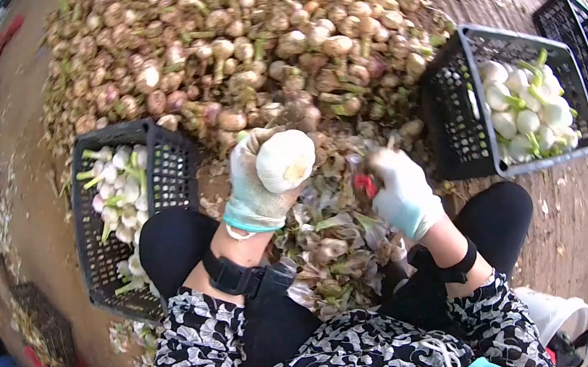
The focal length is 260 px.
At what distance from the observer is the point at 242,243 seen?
260mm

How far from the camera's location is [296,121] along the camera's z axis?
0.932 feet

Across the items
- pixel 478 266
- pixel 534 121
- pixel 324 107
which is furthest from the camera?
pixel 324 107

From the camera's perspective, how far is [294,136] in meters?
0.242

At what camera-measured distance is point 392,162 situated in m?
0.301

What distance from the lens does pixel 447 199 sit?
21.97 inches

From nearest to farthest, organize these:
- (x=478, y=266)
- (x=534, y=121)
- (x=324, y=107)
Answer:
(x=478, y=266) < (x=534, y=121) < (x=324, y=107)

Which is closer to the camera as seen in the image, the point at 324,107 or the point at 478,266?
the point at 478,266

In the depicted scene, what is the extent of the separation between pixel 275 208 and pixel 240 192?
0.040 m

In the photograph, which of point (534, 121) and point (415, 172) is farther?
point (534, 121)

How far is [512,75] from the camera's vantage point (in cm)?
39.2

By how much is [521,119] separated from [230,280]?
0.592 m

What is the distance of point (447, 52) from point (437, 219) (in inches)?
15.65

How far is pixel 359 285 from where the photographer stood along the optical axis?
55.7cm

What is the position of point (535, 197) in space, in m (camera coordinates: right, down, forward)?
(0.686, 0.055, 0.497)

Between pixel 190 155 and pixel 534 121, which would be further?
pixel 190 155

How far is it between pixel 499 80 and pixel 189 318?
0.669m

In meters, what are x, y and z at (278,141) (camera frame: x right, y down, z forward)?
(-0.015, -0.038, 0.235)

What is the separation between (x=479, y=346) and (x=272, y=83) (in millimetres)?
682

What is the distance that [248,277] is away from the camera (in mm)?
270

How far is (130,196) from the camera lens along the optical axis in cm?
55.3

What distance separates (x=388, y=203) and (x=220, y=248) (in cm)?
19.1

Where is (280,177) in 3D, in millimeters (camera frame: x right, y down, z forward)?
(-12, -5, 238)
